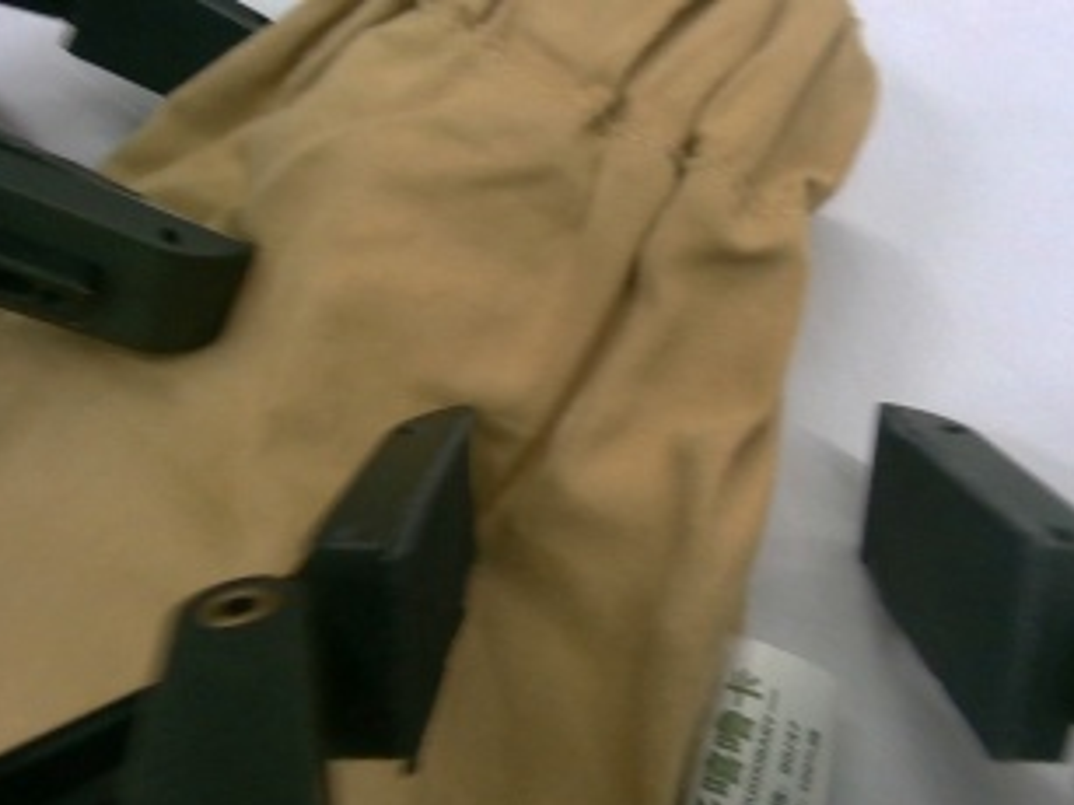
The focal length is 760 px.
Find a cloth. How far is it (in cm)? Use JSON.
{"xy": [523, 180], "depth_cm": 10.7}
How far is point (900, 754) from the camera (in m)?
0.098
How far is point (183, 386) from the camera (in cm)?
11.9
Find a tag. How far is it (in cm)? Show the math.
Location: (757, 792)
Edge pixels: (705, 738), (830, 752)
Span in the image = sqrt((830 - 705)^2 + (752 - 738)^2) = 126 px
Real span ≈ 1.5 cm
Distance from the camera = focal length * real span / span in the image = 760 * 1.5 / 126 = 9.0 cm
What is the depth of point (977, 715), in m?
0.070
